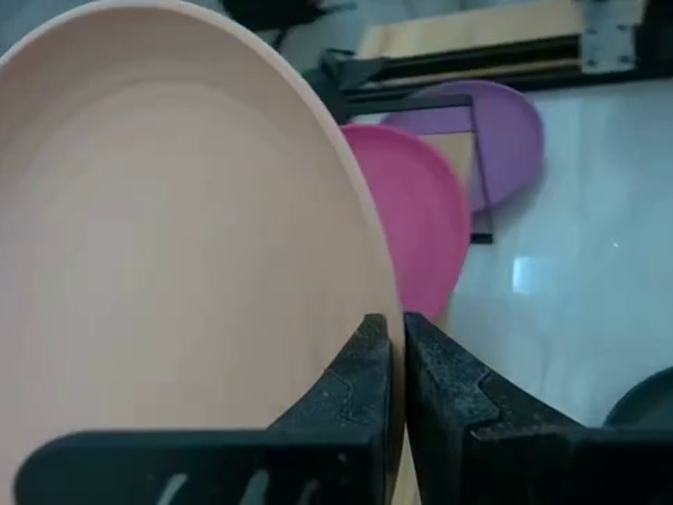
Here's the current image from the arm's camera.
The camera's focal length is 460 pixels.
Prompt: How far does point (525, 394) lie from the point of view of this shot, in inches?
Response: That's 2.5 in.

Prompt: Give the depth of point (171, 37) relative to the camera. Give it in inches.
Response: Roughly 4.9 in.

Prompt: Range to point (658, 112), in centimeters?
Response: That's 42.0 cm.

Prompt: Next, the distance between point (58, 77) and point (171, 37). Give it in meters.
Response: Straight line: 0.046 m.

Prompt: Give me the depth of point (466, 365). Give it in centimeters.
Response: Maybe 7.3 cm.

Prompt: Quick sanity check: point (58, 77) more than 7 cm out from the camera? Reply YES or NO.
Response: YES

